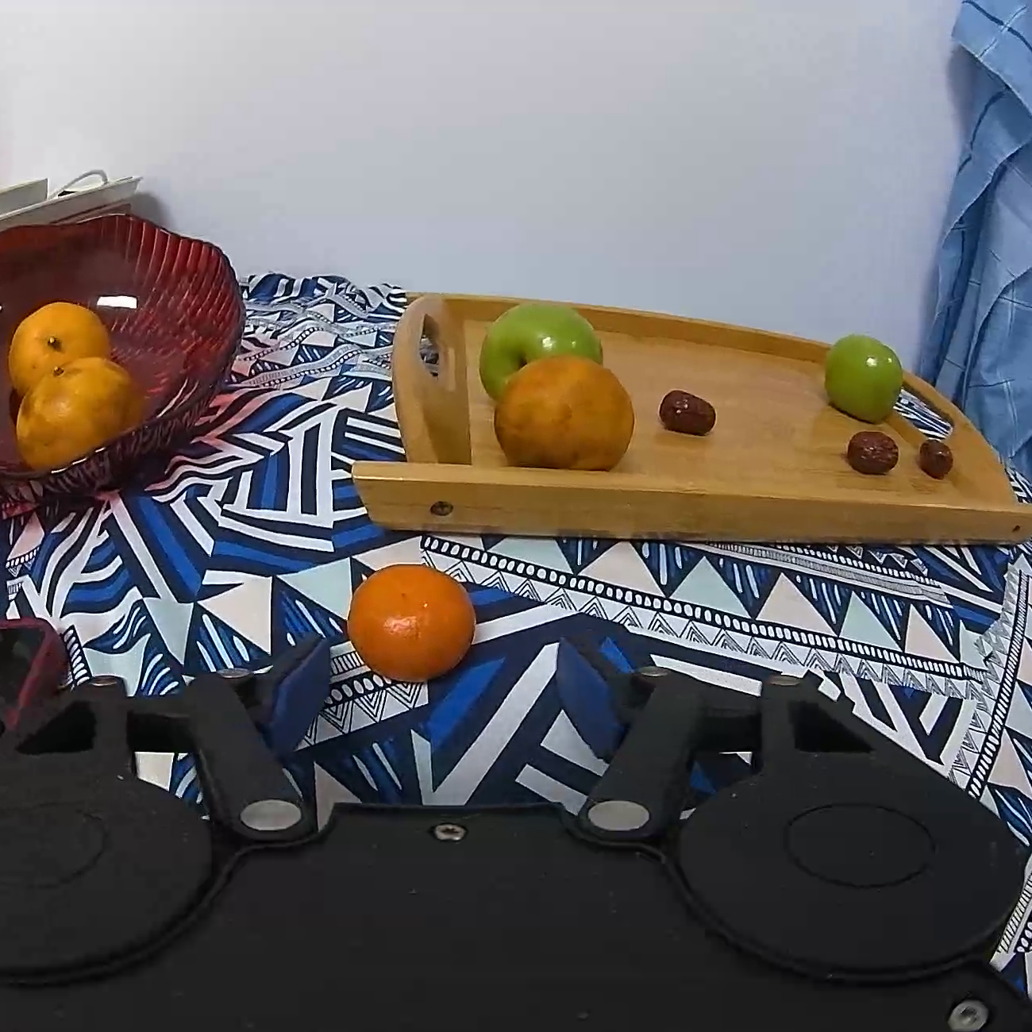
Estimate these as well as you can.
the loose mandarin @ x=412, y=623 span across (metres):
0.035
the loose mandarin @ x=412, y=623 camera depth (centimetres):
15.5
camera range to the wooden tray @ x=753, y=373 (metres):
0.367
